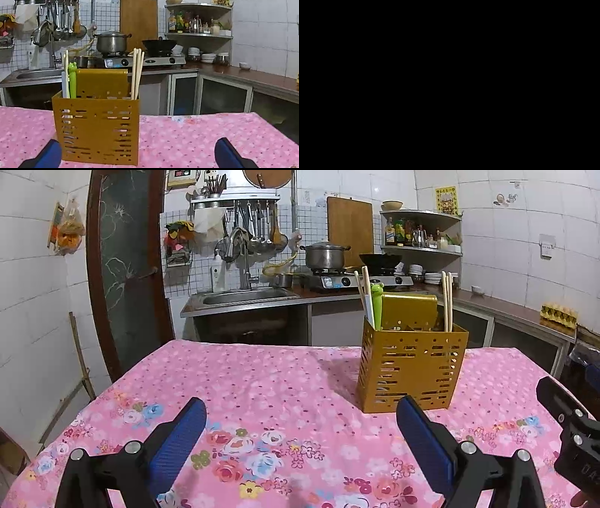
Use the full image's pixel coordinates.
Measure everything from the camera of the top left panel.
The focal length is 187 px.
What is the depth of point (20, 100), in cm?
103.7
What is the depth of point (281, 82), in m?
1.03
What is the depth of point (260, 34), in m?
1.45
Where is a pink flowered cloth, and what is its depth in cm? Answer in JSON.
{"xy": [182, 152], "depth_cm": 36.2}
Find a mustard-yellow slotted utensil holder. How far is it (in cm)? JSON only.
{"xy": [98, 128], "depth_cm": 30.8}
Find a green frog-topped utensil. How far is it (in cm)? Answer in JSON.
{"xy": [72, 80], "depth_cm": 35.3}
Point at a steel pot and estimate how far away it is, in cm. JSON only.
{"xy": [111, 41], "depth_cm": 137.7}
